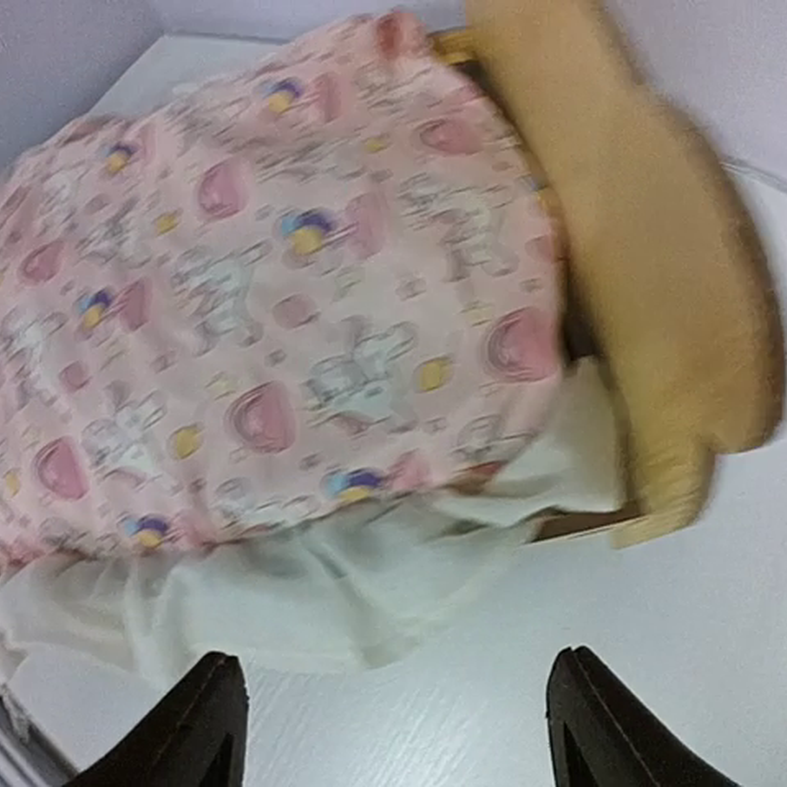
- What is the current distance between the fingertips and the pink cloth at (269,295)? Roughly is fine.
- roughly 19 cm
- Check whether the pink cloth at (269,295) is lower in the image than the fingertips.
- no
